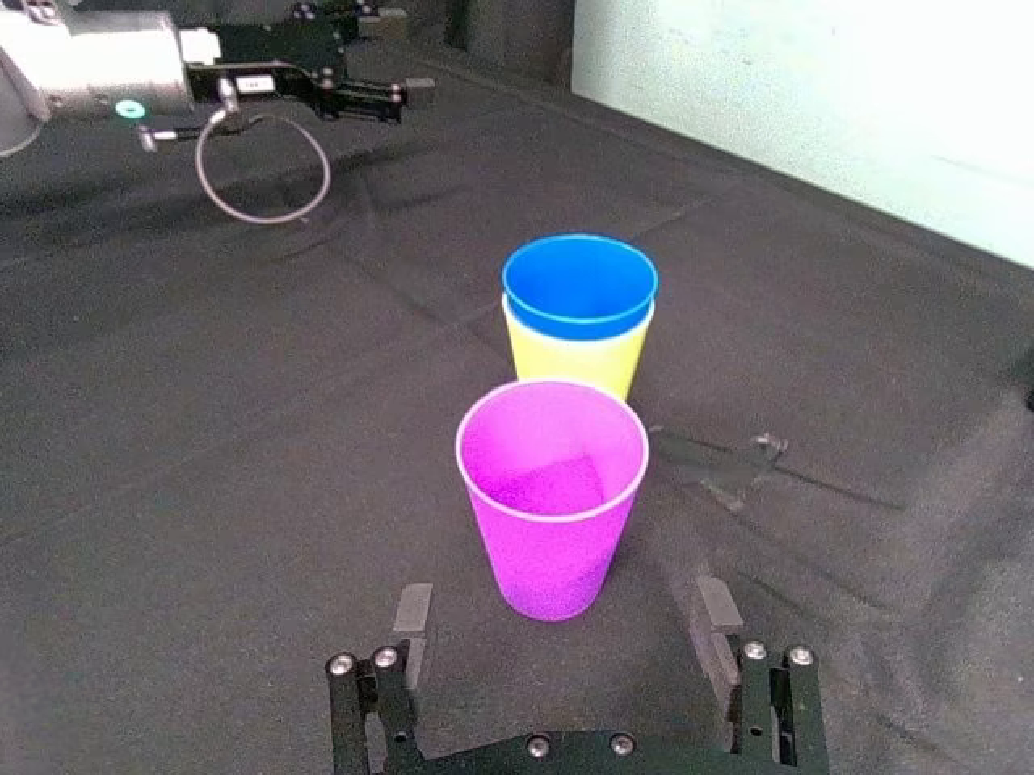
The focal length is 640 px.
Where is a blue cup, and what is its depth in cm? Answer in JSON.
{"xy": [575, 286], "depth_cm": 29.6}
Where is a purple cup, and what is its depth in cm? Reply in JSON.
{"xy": [551, 451], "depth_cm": 25.4}
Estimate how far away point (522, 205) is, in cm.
50.7
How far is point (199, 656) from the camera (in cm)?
24.4
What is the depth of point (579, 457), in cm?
25.3
